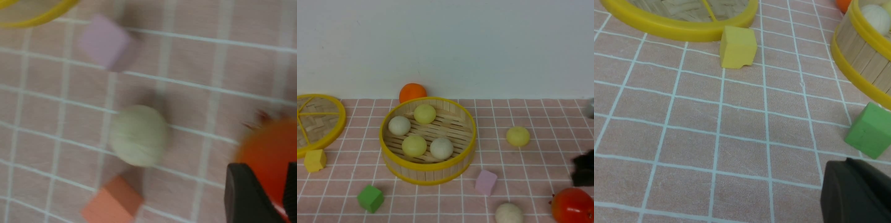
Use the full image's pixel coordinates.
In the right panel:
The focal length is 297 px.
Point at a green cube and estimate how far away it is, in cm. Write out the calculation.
Location: (872, 130)
Edge pixels: (861, 152), (886, 110)
Apparent size = sqrt((886 - 861)**2 + (152 - 110)**2) = 49 px
Actual size ~ 5.0 cm
Distance = focal length * actual size / apparent size = 297 * 5.0 / 49 = 30.3 cm
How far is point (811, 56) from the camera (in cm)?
41.9
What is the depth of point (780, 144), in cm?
29.9
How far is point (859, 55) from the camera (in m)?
0.377
